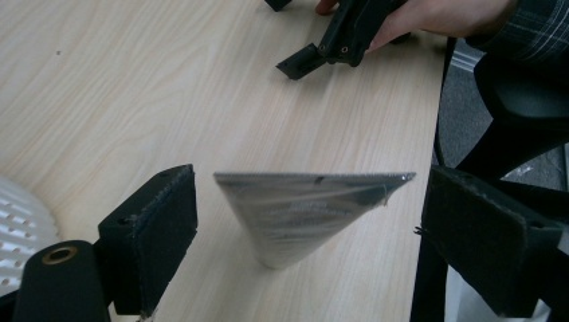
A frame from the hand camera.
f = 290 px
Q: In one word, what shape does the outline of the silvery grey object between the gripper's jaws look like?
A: Triangle
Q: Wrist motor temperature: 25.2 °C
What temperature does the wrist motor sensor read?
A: 25.2 °C
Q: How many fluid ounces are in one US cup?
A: 8 fluid ounces
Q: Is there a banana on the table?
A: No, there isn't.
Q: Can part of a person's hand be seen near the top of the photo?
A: Yes, it can.
Q: Does the camera see the small silvery foil sachet at (302, 215) at a greater distance than the surface at (74, 181)?
A: Nope
